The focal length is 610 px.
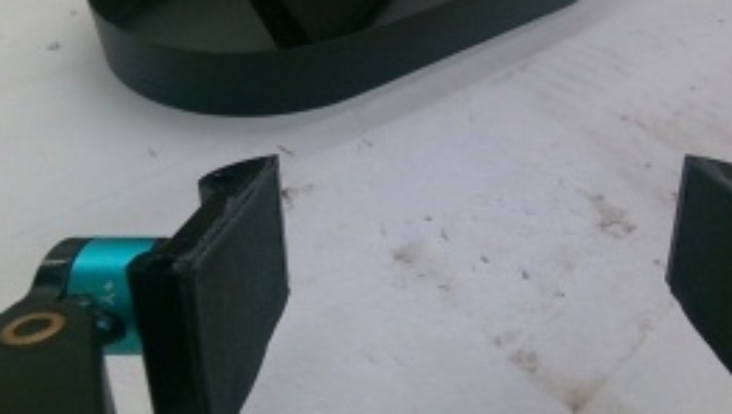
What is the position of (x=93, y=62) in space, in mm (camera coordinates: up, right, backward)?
(66, -124, -290)

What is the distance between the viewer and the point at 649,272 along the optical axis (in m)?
0.194

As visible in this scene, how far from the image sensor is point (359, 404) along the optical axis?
0.165 metres

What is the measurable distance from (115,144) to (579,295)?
18.2 centimetres

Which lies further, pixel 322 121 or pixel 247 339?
pixel 322 121

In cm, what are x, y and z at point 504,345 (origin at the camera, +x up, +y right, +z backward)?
(-4.0, 4.1, -17.6)

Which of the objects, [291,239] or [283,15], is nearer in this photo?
[291,239]

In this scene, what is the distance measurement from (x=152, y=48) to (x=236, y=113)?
40 millimetres

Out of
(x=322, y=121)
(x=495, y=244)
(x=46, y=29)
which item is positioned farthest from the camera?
(x=46, y=29)

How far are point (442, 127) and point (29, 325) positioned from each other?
19.9 centimetres

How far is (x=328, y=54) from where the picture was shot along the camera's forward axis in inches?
9.63

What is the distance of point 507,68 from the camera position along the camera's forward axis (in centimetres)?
28.4

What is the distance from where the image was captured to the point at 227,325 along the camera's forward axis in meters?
0.084

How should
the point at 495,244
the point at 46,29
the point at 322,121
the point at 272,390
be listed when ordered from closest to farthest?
the point at 272,390
the point at 495,244
the point at 322,121
the point at 46,29

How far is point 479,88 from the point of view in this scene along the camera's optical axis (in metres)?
0.271

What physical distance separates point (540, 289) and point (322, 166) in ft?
0.310

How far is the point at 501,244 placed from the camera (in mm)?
204

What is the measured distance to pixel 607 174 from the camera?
8.99 inches

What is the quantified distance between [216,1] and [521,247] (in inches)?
8.72

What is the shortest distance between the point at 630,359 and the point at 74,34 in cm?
28.8

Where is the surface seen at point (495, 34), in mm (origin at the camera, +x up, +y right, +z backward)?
(88, 67, -302)

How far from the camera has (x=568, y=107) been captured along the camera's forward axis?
0.260m

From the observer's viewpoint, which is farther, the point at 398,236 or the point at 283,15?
the point at 283,15
